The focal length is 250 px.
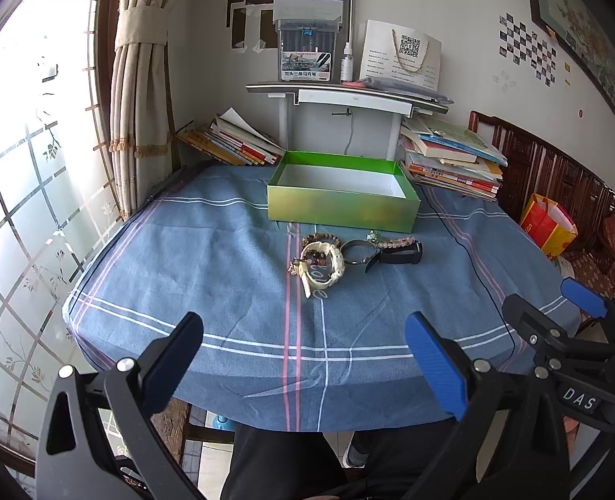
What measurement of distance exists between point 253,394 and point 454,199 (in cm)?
63.2

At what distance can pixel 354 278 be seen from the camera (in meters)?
0.354

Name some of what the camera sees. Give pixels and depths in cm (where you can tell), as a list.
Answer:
- open green box [343,201]: 41.7 cm
- bench [171,423]
- watch [398,256]: 36.9 cm

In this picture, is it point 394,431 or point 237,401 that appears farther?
point 394,431

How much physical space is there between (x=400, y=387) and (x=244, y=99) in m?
0.829

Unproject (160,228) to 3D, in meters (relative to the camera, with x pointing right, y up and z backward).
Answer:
(-0.292, 0.041, -0.426)

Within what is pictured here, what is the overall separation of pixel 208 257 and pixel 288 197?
17.0 centimetres

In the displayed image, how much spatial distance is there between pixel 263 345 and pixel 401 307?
0.615 feet

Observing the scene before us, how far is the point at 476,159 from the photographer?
55.1 cm

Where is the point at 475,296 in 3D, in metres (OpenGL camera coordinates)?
(0.271, -0.077, -0.325)

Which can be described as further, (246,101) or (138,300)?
(246,101)

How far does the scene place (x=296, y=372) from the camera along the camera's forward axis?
0.797 feet

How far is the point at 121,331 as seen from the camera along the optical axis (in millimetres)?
247

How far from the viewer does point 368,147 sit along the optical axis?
2.536 ft

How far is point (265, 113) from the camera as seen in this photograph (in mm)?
697

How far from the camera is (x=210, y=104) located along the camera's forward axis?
66.0 centimetres

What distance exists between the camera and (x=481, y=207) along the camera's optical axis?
54.6 centimetres
